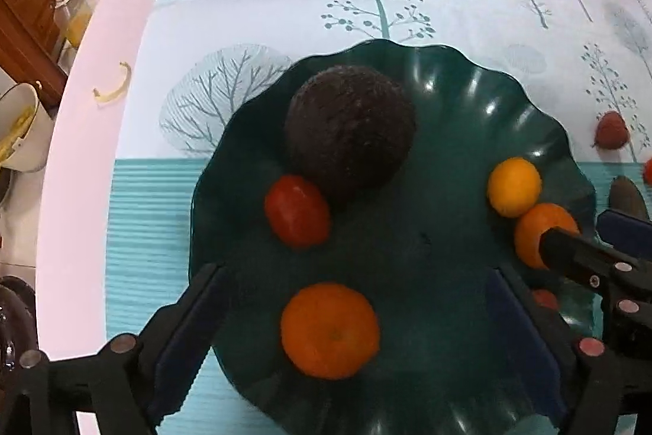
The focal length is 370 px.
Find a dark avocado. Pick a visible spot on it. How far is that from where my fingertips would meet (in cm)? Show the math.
Where the fingertips would meet: at (353, 268), depth ≈ 13.1 cm
Dark avocado: at (350, 121), depth ≈ 15.2 cm
Ahead = object depth - fingertip depth = 15.2 - 13.1 = 2.1 cm
Right of the fingertips ≈ -0.1 cm
Down from the fingertips ≈ -5.7 cm
Straight-line distance = sqrt(ahead^2 + right^2 + down^2) = sqrt(2.1^2 + (-0.1)^2 + (-5.7)^2) = 6.1 cm
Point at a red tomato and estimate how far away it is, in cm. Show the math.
Location: (294, 206)
Edge pixels: (282, 176), (312, 245)
Apparent size = sqrt((312 - 282)^2 + (245 - 176)^2) = 75 px
Physical size ≈ 3.5 cm
Depth = focal length * physical size / apparent size = 370 * 3.5 / 75 = 17.3 cm
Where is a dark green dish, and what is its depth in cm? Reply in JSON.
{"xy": [419, 243], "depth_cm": 19.2}
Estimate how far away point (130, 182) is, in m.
0.185
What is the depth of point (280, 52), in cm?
22.5
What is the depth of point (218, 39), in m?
0.222
